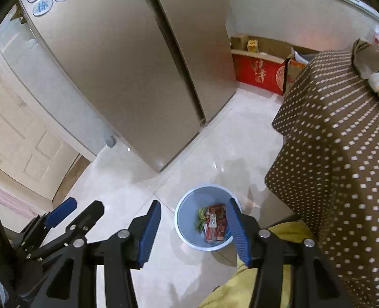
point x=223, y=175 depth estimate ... 864 mm
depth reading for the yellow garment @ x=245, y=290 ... 196 mm
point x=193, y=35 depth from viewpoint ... 637 mm
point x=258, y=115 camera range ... 1013 mm
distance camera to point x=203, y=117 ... 1037 mm
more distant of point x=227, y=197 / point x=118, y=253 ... Point x=227, y=197
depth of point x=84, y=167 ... 1362 mm
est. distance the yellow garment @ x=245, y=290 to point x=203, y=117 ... 972 mm
